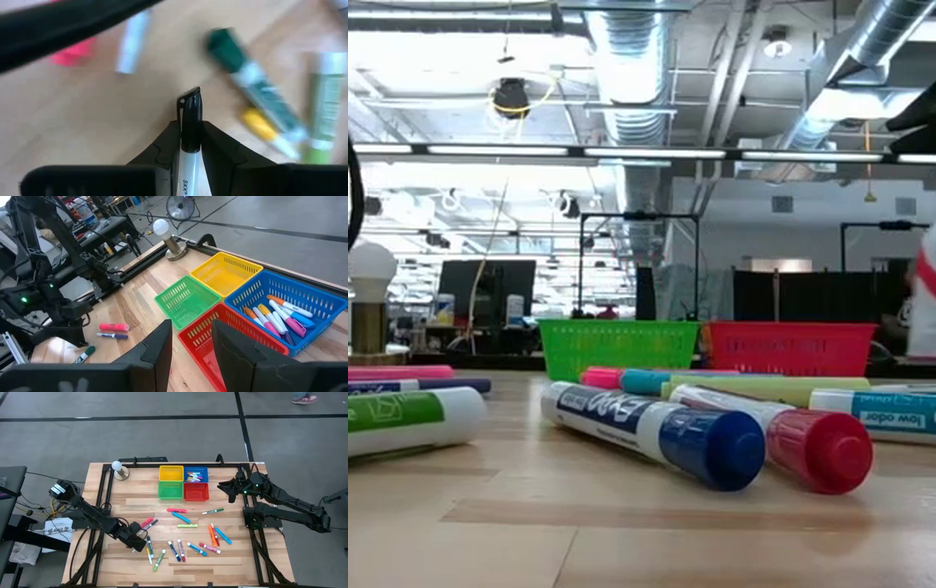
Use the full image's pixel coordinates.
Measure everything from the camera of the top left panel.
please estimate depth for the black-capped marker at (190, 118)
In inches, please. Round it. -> 4 inches
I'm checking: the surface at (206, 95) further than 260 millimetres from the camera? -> no
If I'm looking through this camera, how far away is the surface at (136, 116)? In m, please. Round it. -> 0.11 metres
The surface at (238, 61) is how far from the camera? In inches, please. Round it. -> 4 inches
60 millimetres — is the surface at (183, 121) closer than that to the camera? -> no
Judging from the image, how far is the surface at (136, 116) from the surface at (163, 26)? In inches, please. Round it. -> 2 inches
